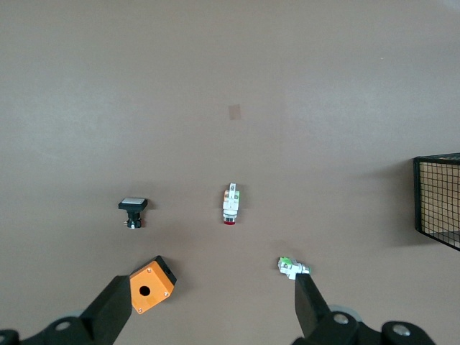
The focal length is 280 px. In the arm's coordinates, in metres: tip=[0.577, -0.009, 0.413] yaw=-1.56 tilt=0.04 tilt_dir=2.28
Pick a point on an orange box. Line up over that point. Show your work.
Orange box: at (149, 285)
Spot straight below the gripper: (234, 182)
Error right in the picture ~ -0.168 m
Error up in the picture ~ -0.194 m
Picture right, in the arm's axes = (cos(yaw), sin(yaw)) = (cos(-1.56), sin(-1.56)) = (0.011, -1.000)
Picture up, in the arm's axes = (-sin(yaw), cos(yaw)) = (1.000, 0.011)
Move = error right * picture right + error up * picture up = -0.168 * (0.011, -1.000) + (-0.194) * (1.000, 0.011) = (-0.196, 0.166) m
Target = tip + move = (0.577, -0.009) + (-0.196, 0.166) = (0.381, 0.157) m
Length of the move = sqrt((-0.196)**2 + 0.166**2) = 0.257 m
Lined up before moving (within 0.02 m)? 0.257 >= 0.02, so no
